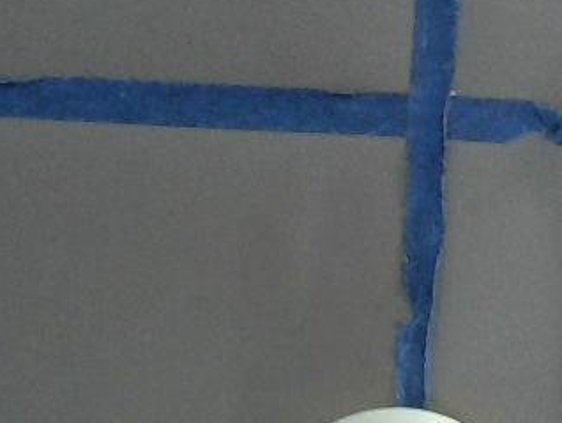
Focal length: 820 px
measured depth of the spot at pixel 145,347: 192 millimeters
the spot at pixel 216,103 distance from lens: 187 millimeters
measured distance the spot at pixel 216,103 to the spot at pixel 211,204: 23 millimeters
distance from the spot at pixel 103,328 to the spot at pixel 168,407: 24 millimeters
